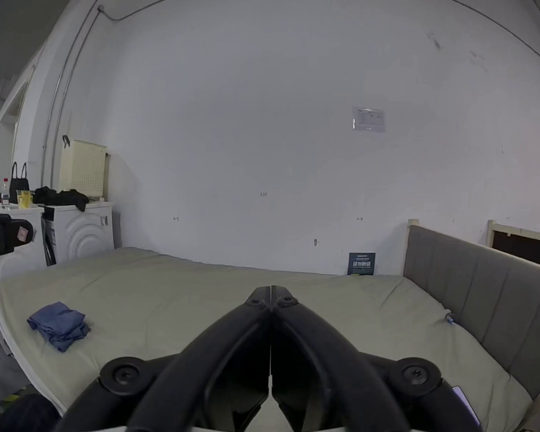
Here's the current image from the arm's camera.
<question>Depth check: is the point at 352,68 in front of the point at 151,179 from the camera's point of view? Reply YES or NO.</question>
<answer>YES</answer>
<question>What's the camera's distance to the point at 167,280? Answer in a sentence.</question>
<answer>The picture puts the point at 167,280 at a depth of 0.98 m.</answer>
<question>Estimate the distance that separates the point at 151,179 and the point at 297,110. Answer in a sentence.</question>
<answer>The distance from the point at 151,179 to the point at 297,110 is 1.19 m.</answer>
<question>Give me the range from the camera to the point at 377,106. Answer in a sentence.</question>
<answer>As far as I can tell, the point at 377,106 is 1.14 m from the camera.</answer>
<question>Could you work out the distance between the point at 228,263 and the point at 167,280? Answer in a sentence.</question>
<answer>As the crow flies, the point at 228,263 to the point at 167,280 is 0.48 m.</answer>
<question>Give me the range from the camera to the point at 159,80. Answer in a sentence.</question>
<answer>The scene depth at the point at 159,80 is 1.36 m.</answer>
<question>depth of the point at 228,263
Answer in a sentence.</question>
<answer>From where the picture was taken, the point at 228,263 is about 1.39 m away.</answer>
